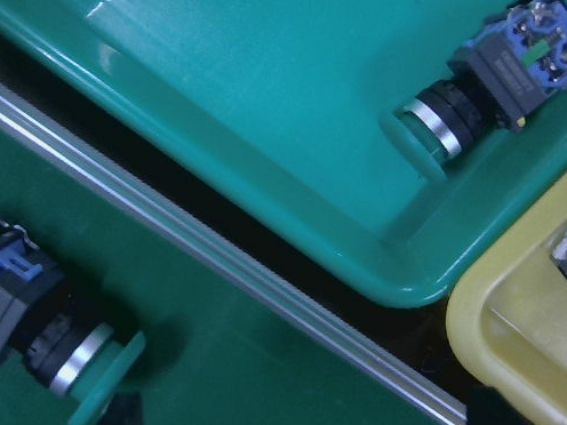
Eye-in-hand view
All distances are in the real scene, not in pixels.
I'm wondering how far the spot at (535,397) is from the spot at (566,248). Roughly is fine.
7 cm

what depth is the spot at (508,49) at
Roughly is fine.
20 cm

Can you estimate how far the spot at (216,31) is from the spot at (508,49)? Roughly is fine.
12 cm

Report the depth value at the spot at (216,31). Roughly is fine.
23 cm

